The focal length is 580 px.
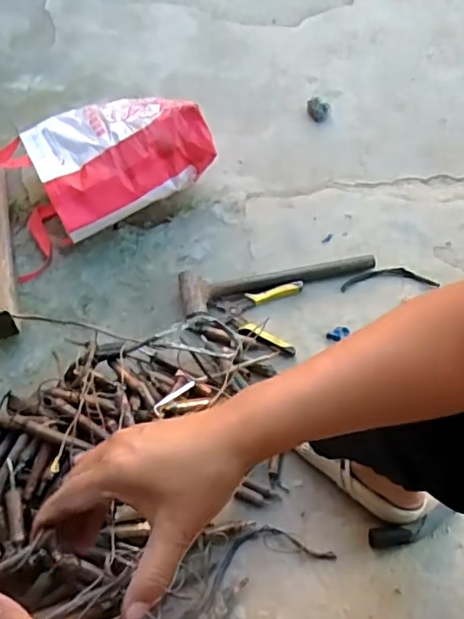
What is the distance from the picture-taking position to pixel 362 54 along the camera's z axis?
1.42 metres

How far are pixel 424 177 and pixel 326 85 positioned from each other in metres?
0.34

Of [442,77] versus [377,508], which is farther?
[442,77]

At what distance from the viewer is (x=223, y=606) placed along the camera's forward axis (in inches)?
30.82

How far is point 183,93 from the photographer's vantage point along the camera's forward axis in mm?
1369

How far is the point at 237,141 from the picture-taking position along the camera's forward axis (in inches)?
50.07

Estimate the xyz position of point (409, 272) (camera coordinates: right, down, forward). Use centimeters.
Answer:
(33.5, -6.8, 106.5)

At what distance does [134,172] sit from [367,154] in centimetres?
52.1

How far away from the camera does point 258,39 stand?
58.07 inches

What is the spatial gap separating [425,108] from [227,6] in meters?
0.59

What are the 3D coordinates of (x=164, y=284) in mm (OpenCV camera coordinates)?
(-119, -44, 1056)

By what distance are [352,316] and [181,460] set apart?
711mm

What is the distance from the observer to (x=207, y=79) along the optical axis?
4.518 feet

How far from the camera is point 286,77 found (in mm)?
1386

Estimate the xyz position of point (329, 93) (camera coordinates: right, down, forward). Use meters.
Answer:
(0.236, -0.512, 1.364)

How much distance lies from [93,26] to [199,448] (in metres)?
1.37

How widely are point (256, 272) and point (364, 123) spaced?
0.47m

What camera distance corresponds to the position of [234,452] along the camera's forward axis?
0.36 meters

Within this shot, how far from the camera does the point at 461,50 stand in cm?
143.4
